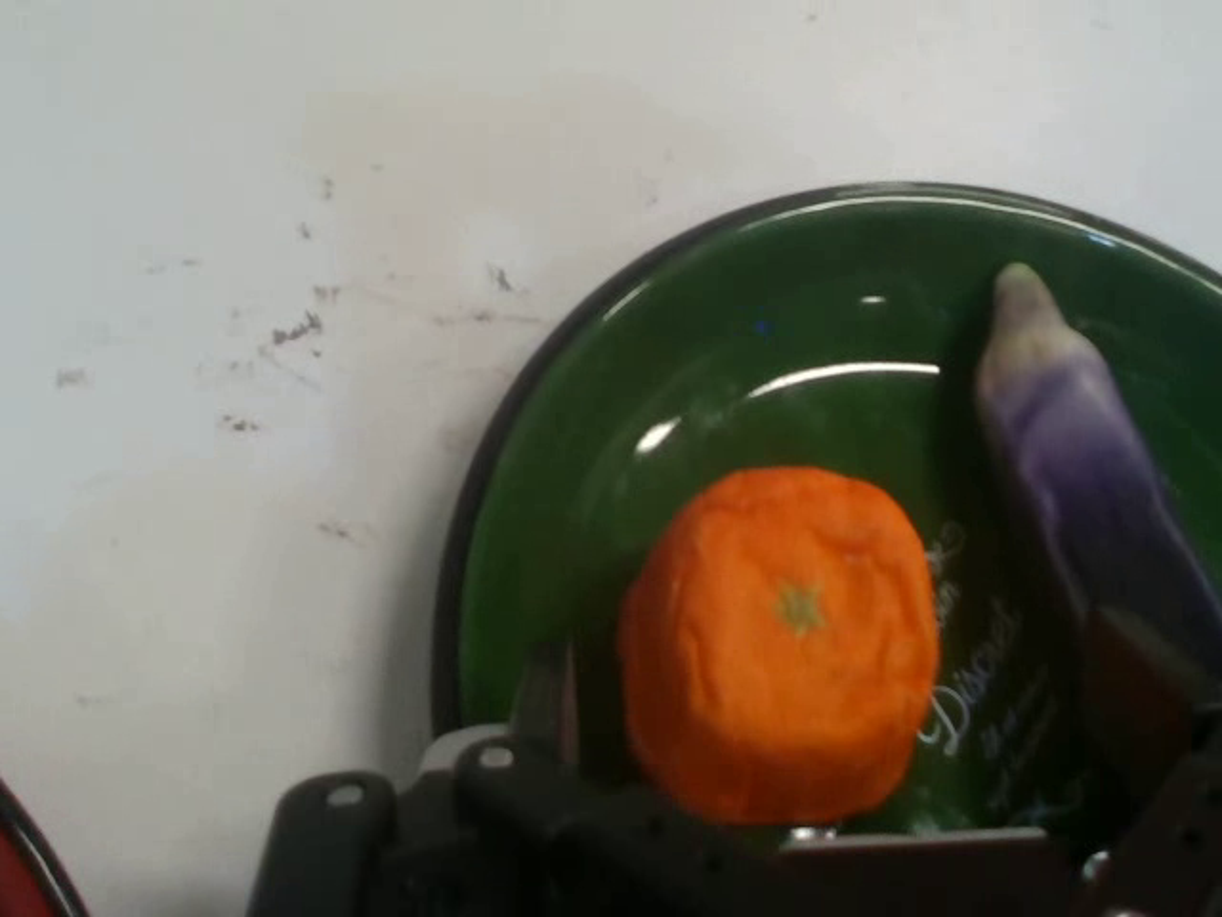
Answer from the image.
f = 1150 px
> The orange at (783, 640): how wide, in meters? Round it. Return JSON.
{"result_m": 0.06}
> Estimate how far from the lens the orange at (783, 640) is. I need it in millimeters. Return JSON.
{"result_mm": 197}
